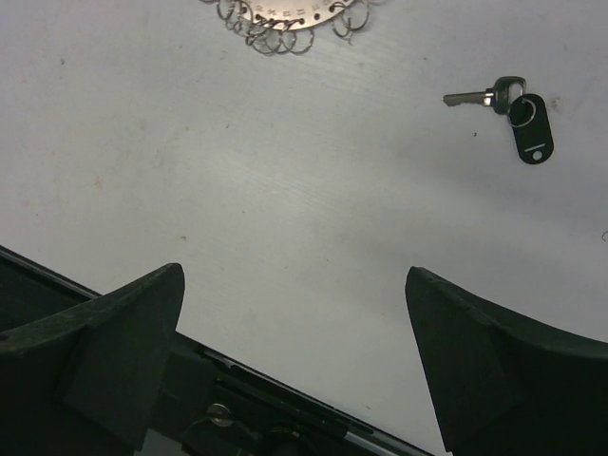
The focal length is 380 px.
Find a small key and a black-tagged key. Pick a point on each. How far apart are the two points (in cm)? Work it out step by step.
Small key: pixel (497, 97), depth ≈ 25.4 cm
Black-tagged key: pixel (528, 118), depth ≈ 25.1 cm
Difference across the image ≈ 2.5 cm
Depth difference = 25.4 - 25.1 = 0.3 cm
Straight-line distance = √(difference across the image² + depth difference²) = √(2.5² + 0.3²) = 2.5 cm
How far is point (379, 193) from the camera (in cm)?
29.5
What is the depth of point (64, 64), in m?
0.330
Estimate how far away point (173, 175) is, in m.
0.336
